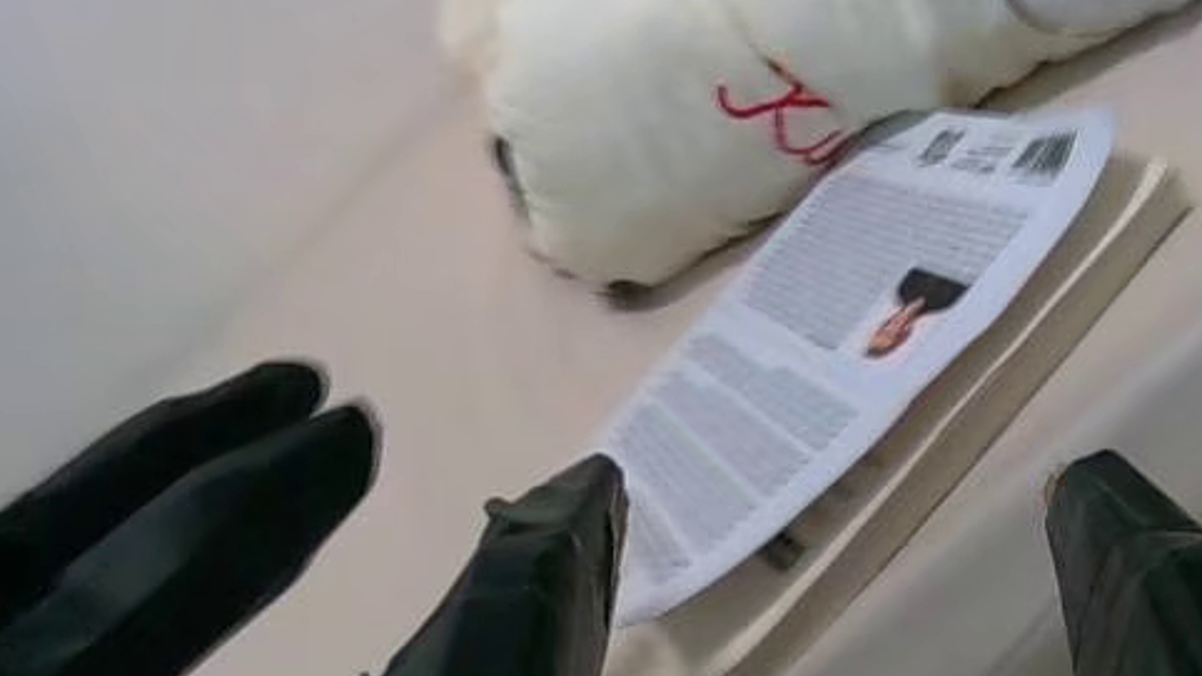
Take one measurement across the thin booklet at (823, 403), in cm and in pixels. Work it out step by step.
Physical span ~ 19.6 cm
Endpoints: (636, 620), (1077, 111)
Span in pixels = sqrt((1077 - 636)**2 + (620 - 111)**2) = 673 px
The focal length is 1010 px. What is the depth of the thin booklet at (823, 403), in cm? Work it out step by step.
Distance = focal length * physical span / span in pixels = 1010 * 19.6 / 673 = 29.4 cm
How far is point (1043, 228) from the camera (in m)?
0.279
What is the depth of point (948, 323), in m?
0.283
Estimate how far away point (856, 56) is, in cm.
34.6
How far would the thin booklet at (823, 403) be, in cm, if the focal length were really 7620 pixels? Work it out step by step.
Distance = focal length * physical span / span in pixels = 7620 * 19.6 / 673 = 221.9 cm
